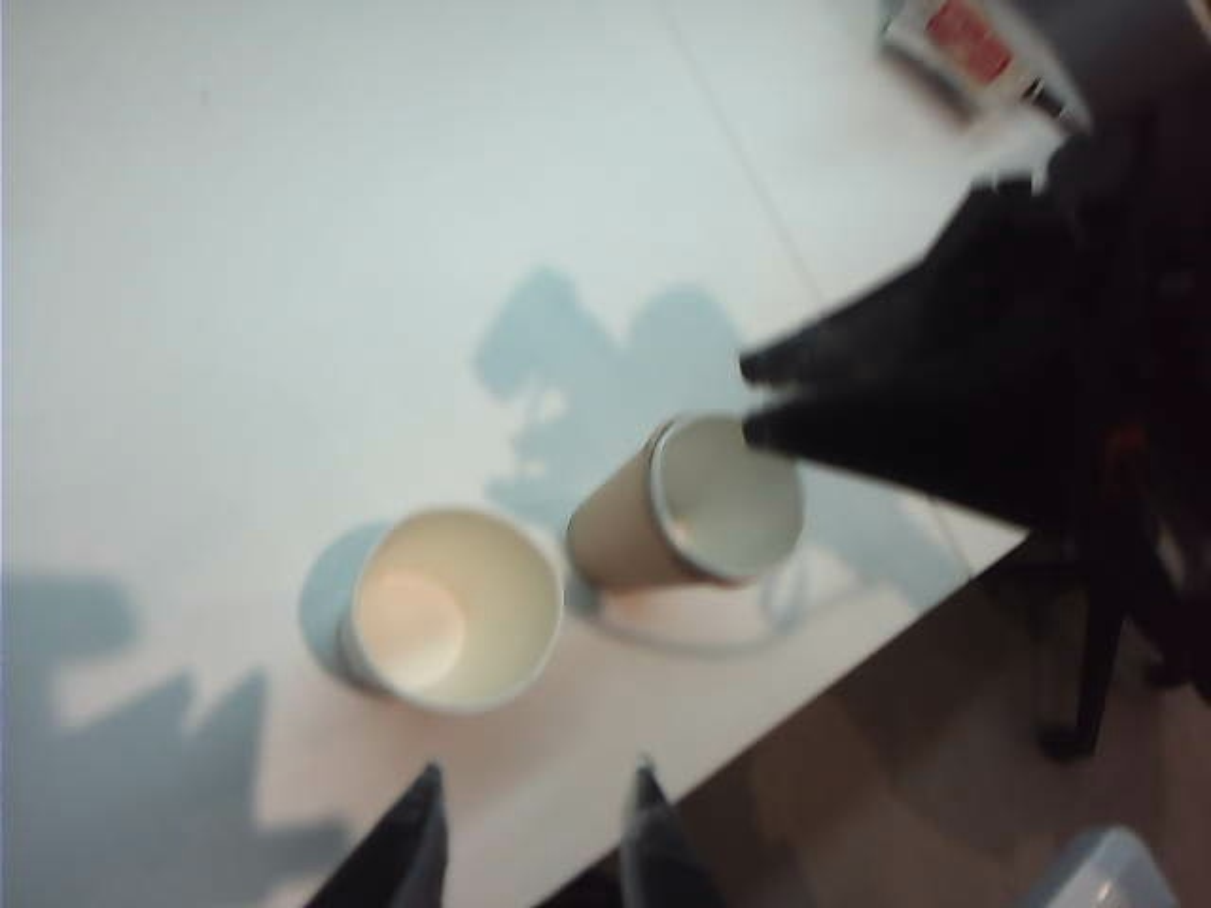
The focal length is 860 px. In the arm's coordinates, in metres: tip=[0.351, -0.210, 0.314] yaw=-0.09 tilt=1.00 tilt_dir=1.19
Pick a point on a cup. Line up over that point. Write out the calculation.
Cup: pixel (704, 509)
Going straight down, the gripper lands at: (282, 832)
Error right in the picture ≈ 0.153 m
Error up in the picture ≈ 0.139 m
Picture right, in the arm's axes = (cos(yaw), sin(yaw)) = (cos(-0.09), sin(-0.09)) = (0.996, -0.090)
Picture up, in the arm's axes = (-sin(yaw), cos(yaw)) = (0.090, 0.996)
Move = error right · picture right + error up · picture up = 0.153 · (0.996, -0.090) + 0.139 · (0.090, 0.996) = (0.165, 0.125) m
Target = tip + move = (0.351, -0.210) + (0.165, 0.125) = (0.516, -0.085) m
Distance to move = √(0.165² + 0.125²) = 0.207 m
Already lined up (within 0.02 m)? 0.207 ≥ 0.02, so no
